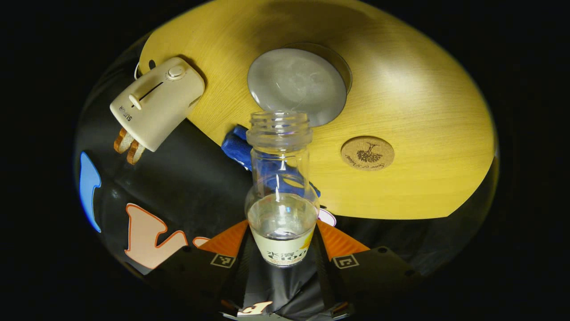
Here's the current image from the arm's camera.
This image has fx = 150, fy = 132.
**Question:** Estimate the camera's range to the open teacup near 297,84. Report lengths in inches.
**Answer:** Its depth is about 4.2 in.

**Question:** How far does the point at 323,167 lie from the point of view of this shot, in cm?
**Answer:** Estimated at 30.3 cm.

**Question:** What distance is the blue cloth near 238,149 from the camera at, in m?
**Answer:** That's 0.272 m.

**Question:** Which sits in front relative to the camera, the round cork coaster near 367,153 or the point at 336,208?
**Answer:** It's the round cork coaster near 367,153.

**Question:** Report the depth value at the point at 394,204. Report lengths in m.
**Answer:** Approximately 0.318 m.

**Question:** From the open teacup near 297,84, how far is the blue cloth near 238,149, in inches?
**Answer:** Around 7.9 in.

